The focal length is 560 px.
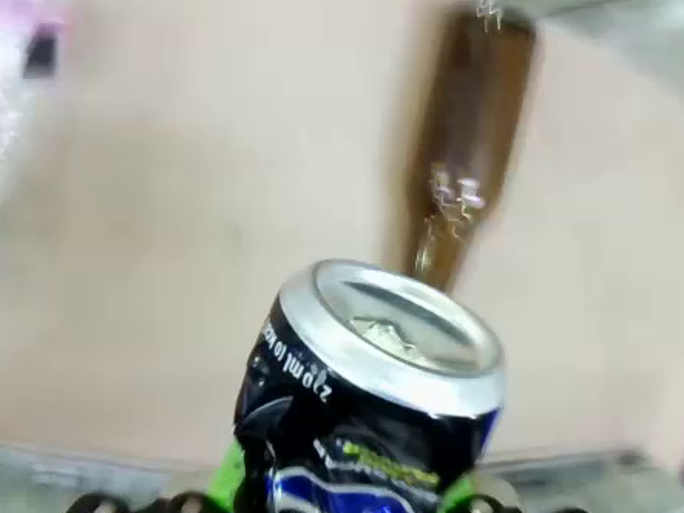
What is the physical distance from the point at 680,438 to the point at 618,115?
35.3 centimetres

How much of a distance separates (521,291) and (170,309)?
0.737 feet

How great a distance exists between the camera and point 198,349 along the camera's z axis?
0.30 m

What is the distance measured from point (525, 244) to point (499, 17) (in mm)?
152

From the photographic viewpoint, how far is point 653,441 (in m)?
0.47

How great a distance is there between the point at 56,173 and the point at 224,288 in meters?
0.11

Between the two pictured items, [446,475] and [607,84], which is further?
[607,84]

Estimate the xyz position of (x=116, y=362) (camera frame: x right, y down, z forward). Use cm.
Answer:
(-12.4, 5.7, 28.8)

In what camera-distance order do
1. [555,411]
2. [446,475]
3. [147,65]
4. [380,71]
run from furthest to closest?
[555,411] → [380,71] → [147,65] → [446,475]

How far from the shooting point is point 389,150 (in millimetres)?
307

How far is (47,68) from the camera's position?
212 millimetres

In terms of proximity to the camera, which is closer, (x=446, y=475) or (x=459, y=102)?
(x=446, y=475)

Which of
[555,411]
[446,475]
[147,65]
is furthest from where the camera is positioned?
[555,411]

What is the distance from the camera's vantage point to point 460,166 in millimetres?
274

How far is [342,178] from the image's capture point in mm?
303

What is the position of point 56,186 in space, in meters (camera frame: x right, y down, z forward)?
(-0.142, -0.038, 0.255)

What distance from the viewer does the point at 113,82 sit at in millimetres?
251

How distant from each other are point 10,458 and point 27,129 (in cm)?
19.3

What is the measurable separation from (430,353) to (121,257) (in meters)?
0.20

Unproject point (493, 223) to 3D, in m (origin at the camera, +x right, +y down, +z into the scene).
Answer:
(0.094, -0.021, 0.341)

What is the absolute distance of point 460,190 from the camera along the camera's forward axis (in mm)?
278

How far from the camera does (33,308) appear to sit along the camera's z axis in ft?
0.87

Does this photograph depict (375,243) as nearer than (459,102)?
No
